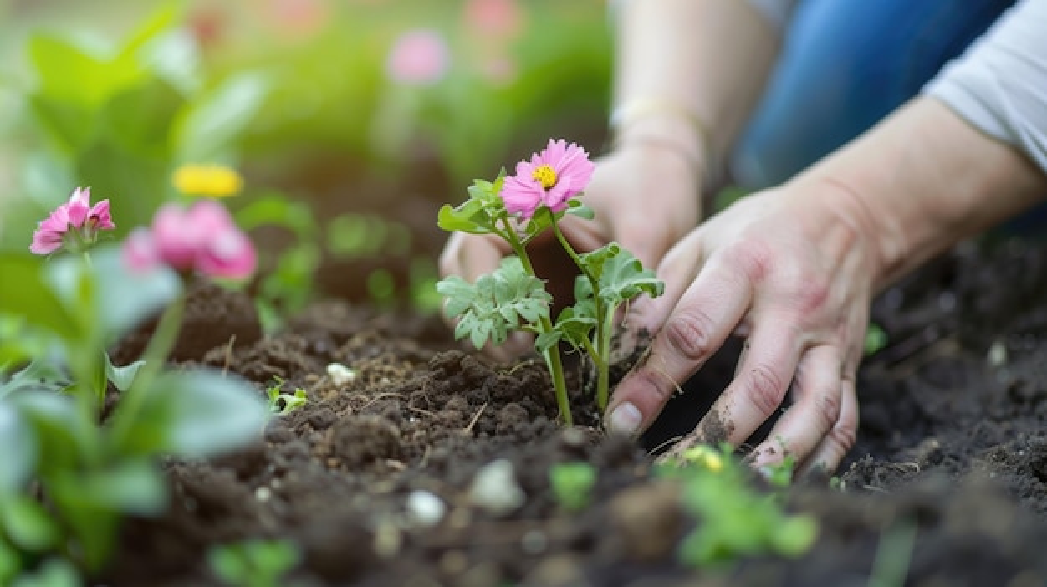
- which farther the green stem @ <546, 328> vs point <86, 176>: point <86, 176>
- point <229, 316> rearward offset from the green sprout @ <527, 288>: 22 cm
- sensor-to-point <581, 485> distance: 81 cm
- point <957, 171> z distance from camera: 116 cm
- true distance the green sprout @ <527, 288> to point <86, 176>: 53 cm
